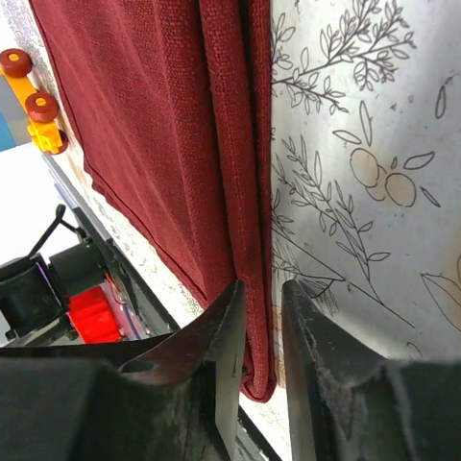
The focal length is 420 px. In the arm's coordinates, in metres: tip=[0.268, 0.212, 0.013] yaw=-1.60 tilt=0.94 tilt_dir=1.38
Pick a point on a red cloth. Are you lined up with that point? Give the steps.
Red cloth: at (157, 119)
Going straight down, the gripper lands at: (285, 273)
Offset right in the picture ≈ -0.080 m
Offset up in the picture ≈ 0.031 m
Picture right, in the arm's axes = (cos(yaw), sin(yaw)) = (cos(-1.60), sin(-1.60)) = (-0.029, -1.000)
Picture up, in the arm's axes = (-sin(yaw), cos(yaw)) = (1.000, -0.029)
Move = offset right · picture right + offset up · picture up = -0.080 · (-0.029, -1.000) + 0.031 · (1.000, -0.029) = (0.033, 0.079) m
New position = tip + move = (0.268, 0.212) + (0.033, 0.079) = (0.301, 0.291) m
Length of the move = √(0.033² + 0.079²) = 0.086 m
Lined up (within 0.02 m)? 0.086 ≥ 0.02, so no
